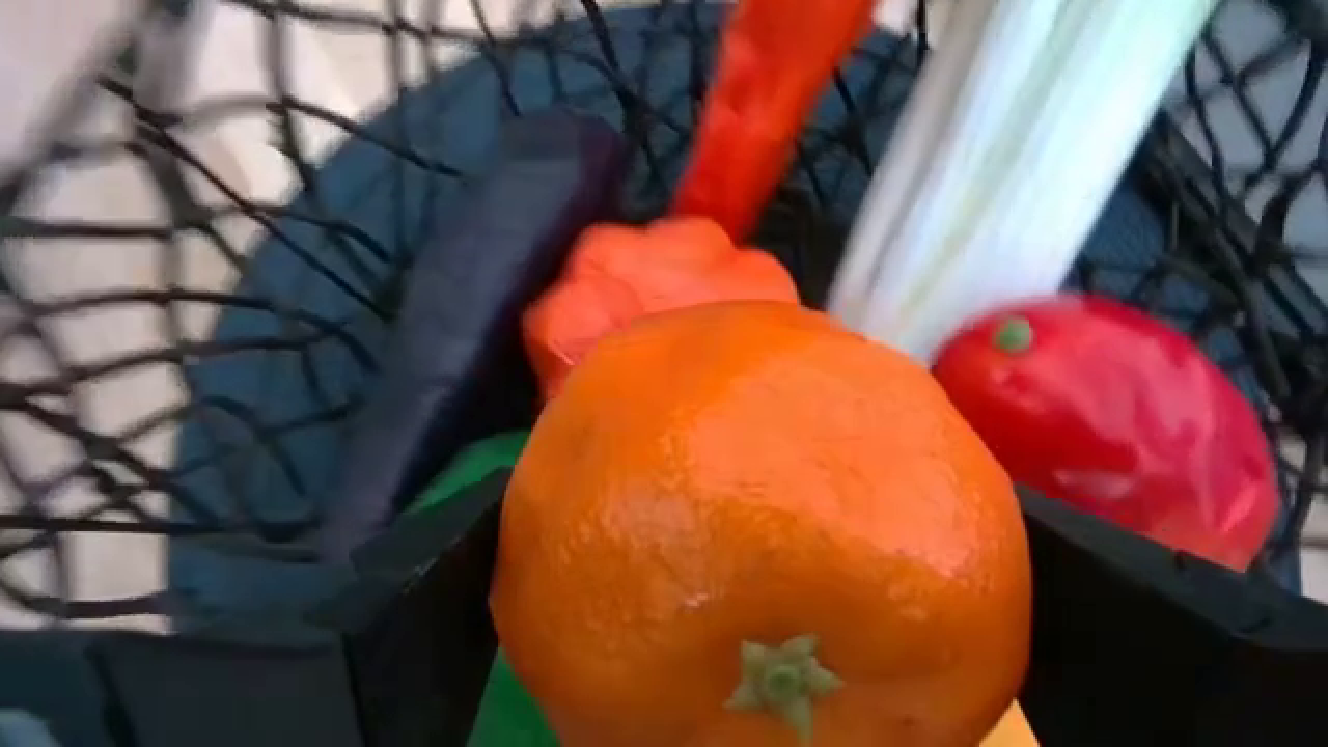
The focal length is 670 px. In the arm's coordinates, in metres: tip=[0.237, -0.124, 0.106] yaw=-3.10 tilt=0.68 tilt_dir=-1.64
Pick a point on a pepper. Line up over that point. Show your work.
Pepper: pixel (1113, 422)
Spot straight below the gripper: (731, 491)
Gap right in the image: about 0.074 m
Gap up in the image: about 0.014 m
Image right, in the arm's axes = (cos(yaw), sin(yaw)) = (cos(-3.10), sin(-3.10)) = (-0.999, -0.042)
Image up, in the arm's axes = (-sin(yaw), cos(yaw)) = (0.042, -0.999)
Move = gap right * image right + gap up * image up = 0.074 * (-0.999, -0.042) + 0.014 * (0.042, -0.999) = (-0.073, -0.017) m
New position = tip + move = (0.237, -0.124) + (-0.073, -0.017) = (0.164, -0.141) m
Length of the move = sqrt((-0.073)^2 + (-0.017)^2) = 0.075 m
Lined up before moving (within 0.02 m)? 0.075 >= 0.02, so no
